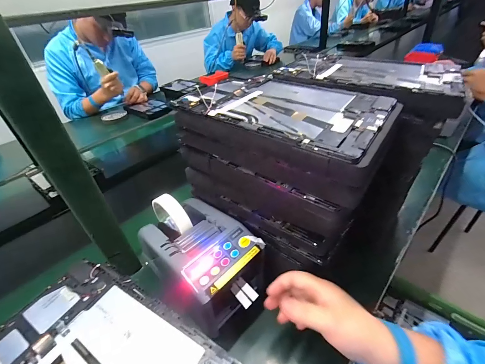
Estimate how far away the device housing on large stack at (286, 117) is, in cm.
30.6
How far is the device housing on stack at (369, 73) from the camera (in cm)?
38.4
